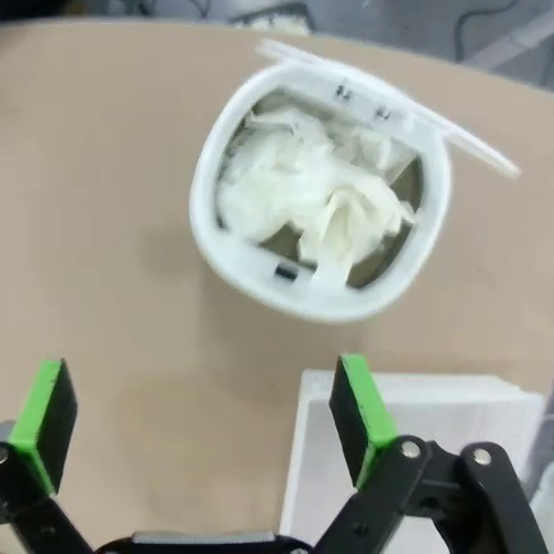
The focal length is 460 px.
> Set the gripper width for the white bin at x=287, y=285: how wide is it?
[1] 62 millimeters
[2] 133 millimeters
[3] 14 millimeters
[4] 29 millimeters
2
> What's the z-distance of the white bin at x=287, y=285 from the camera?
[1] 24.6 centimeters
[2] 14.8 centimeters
1
